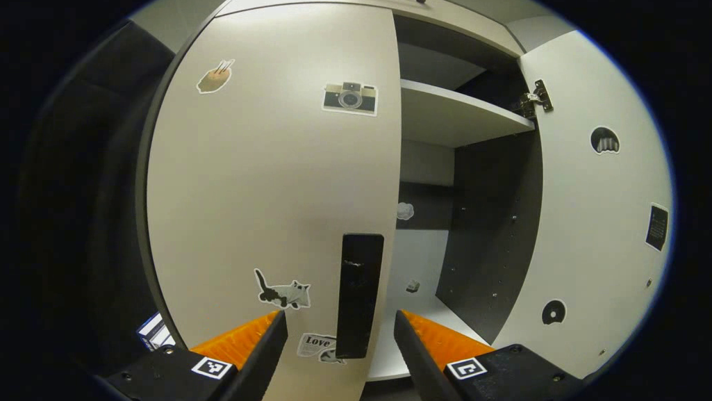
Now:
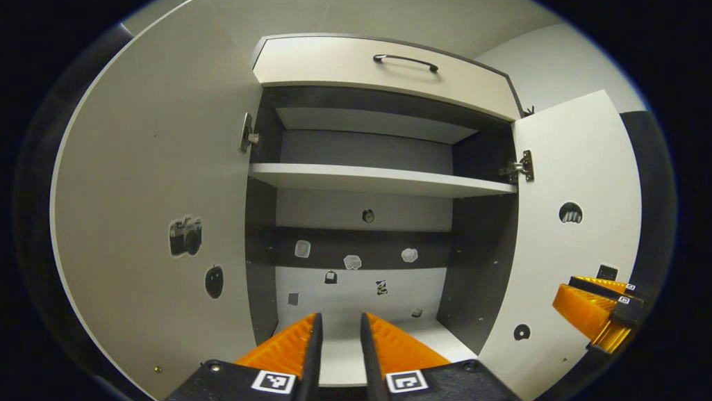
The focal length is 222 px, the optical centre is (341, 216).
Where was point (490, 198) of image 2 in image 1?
[500, 141]
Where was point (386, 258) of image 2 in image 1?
hidden
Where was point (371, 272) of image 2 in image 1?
hidden
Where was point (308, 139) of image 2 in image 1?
hidden
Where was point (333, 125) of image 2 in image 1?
hidden
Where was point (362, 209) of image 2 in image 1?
hidden
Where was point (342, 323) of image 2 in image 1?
hidden
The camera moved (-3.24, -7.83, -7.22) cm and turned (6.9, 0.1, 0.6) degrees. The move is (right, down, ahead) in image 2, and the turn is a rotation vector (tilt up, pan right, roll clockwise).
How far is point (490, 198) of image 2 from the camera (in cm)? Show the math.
Same point in image 1: (500, 141)
Lens distortion: too large to triangulate
Estimated depth ≈ 41.1 cm
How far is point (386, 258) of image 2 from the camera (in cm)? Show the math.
Same point in image 1: hidden, so can't triangulate
Estimated depth ≈ 59.6 cm
